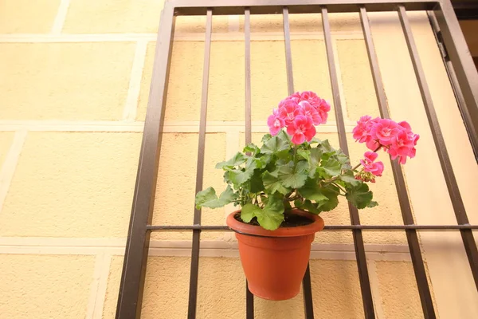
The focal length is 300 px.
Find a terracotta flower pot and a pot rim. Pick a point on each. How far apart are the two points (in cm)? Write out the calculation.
Terracotta flower pot: pixel (275, 255), depth ~ 60.7 cm
Pot rim: pixel (279, 230), depth ~ 58.1 cm
Offset in the image plane ~ 5.6 cm
Depth offset = 60.7 - 58.1 = 2.6 cm
Total distance = sqrt(offset in the image plane**2 + depth offset**2) = sqrt(5.6**2 + 2.6**2) = 6.2 cm
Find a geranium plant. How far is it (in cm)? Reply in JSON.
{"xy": [306, 165], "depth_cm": 58.8}
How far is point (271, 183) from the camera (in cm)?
58.7
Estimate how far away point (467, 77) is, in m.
0.847
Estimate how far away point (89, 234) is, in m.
0.818
